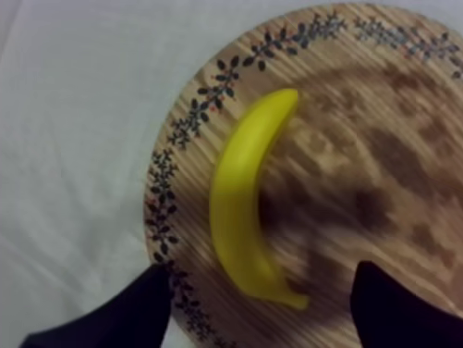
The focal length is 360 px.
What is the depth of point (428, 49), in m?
0.247
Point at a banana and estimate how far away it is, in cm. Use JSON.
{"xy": [243, 199], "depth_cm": 26.9}
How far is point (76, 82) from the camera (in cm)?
31.4
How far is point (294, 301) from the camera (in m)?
0.275
